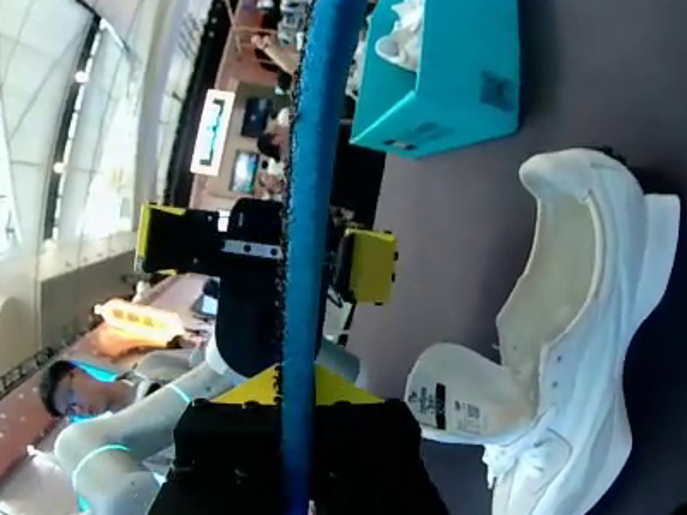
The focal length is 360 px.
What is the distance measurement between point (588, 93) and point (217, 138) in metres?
7.241

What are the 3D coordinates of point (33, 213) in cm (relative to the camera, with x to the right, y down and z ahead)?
(-476.1, -60.4, 405.1)

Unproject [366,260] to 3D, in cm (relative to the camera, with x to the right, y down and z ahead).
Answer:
(1.3, 0.1, 19.6)

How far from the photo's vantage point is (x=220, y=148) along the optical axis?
261.17 inches

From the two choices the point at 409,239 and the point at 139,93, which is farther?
the point at 139,93

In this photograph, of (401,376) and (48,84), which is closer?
(401,376)

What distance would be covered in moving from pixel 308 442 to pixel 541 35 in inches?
18.22

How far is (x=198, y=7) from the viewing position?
560.3cm

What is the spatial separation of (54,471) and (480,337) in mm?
3408

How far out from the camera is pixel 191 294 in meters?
6.461

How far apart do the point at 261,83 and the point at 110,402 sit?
267.69 inches

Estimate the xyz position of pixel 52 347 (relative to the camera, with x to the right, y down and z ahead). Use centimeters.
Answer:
(-469.3, 160.7, 439.2)

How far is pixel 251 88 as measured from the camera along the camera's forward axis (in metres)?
6.408

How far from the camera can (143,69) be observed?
5273 mm

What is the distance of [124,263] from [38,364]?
2945 millimetres

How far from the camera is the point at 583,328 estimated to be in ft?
0.529

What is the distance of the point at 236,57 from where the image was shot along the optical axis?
20.413ft

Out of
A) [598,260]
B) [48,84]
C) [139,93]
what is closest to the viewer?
[598,260]

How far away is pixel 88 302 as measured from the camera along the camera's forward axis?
17.799 feet

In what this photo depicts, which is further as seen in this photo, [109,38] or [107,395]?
[109,38]

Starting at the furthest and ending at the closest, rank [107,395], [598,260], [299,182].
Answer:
1. [107,395]
2. [598,260]
3. [299,182]

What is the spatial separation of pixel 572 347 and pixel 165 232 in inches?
9.23

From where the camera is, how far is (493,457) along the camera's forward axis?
0.714 feet
